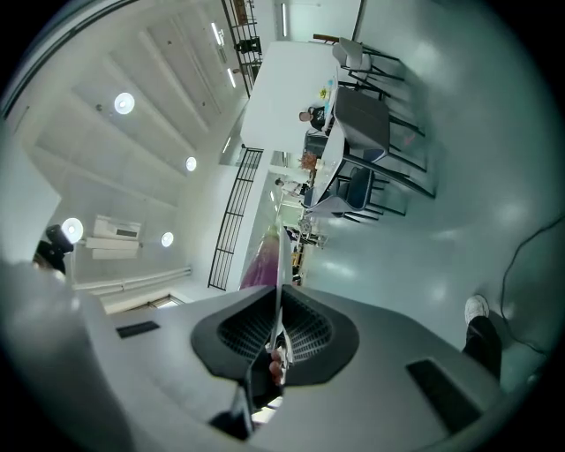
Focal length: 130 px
the depth at the point at (x=180, y=139)? Use m.
It's 4.4 m away.
Less than 8.6 m between the lens and the point at (x=166, y=199)? Reply YES or NO.
YES
Distance of the point at (x=169, y=175) from the lens? Use m.
4.6 m from the camera.
what depth is the point at (x=401, y=200) at
Use m.
Close to 1.0 m.
I'm trying to figure out if the point at (x=247, y=111) or the point at (x=218, y=115) is closer to the camera. Which?
It looks like the point at (x=247, y=111) is nearer.
Along the viewing direction, how far away is the point at (x=342, y=223)? Use m.
That's 2.7 m.
